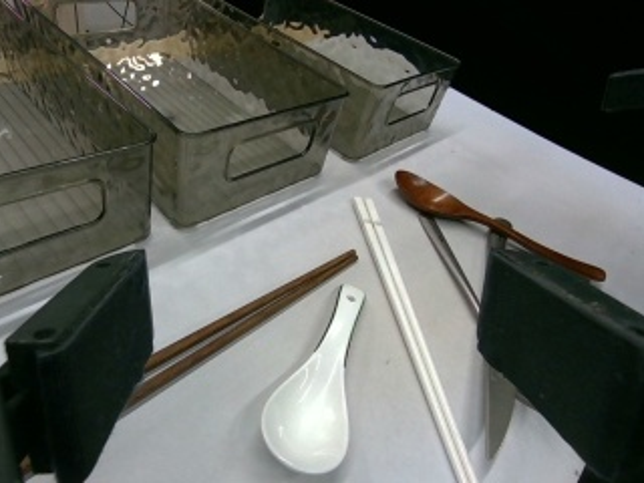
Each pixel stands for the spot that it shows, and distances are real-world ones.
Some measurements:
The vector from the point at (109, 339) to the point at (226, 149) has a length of 21.6 cm.
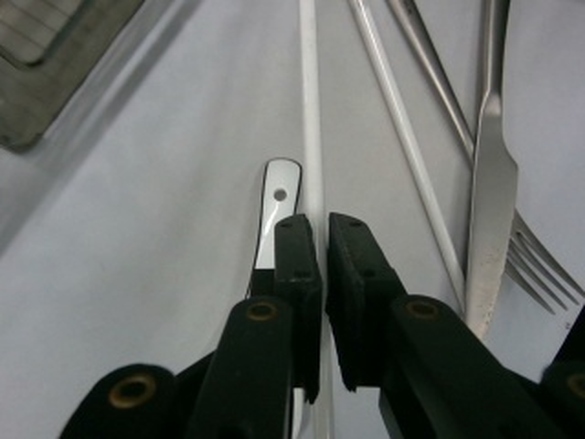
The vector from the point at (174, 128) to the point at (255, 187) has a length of 4.9 cm.
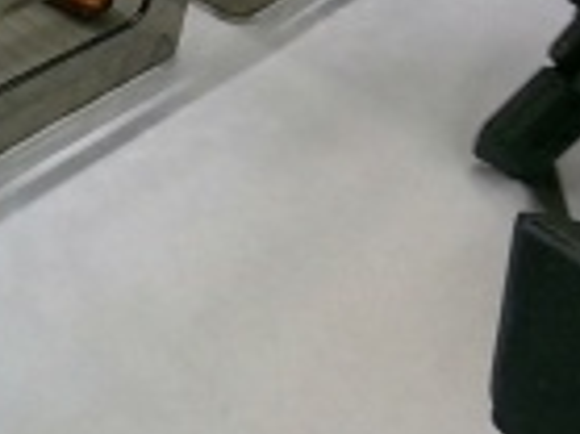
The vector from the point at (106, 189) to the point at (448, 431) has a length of 13.2 cm.
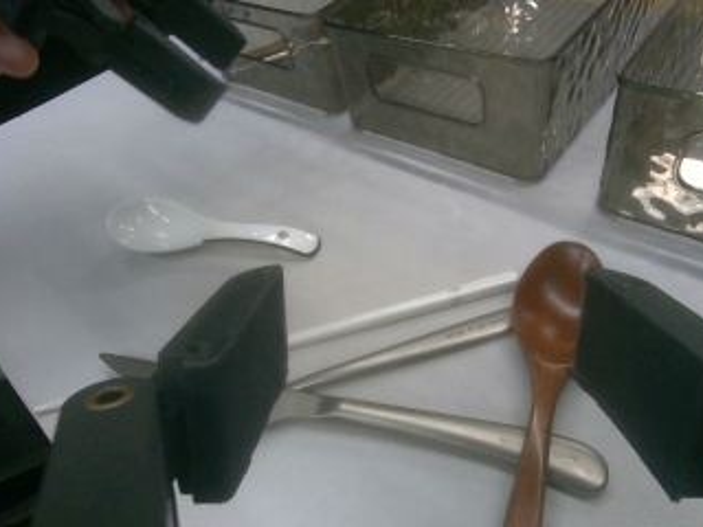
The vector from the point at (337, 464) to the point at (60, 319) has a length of 19.3 cm.
